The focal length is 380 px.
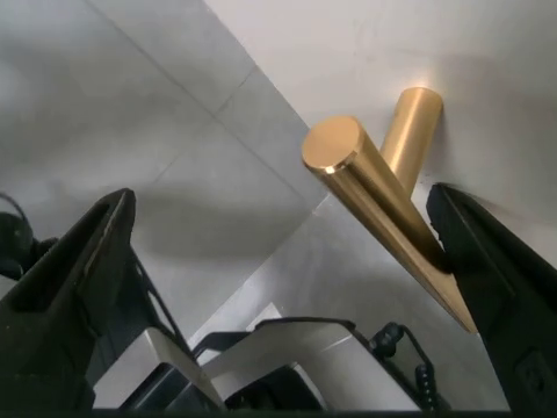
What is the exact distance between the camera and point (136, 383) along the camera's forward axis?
37.1 cm

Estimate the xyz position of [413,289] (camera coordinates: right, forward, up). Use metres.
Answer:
(0.260, 0.751, -0.156)

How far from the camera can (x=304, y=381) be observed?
1.888 feet

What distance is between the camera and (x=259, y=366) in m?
0.61

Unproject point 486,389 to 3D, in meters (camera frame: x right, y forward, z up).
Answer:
(0.338, 0.636, -0.294)

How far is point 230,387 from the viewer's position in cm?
61.0

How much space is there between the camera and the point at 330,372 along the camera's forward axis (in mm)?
569

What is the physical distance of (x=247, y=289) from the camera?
1.02 m

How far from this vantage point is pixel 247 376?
2.002 feet

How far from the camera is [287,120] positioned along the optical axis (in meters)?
0.75

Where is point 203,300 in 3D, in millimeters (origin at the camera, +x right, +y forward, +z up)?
(-198, 990, -240)

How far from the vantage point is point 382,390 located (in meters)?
0.53
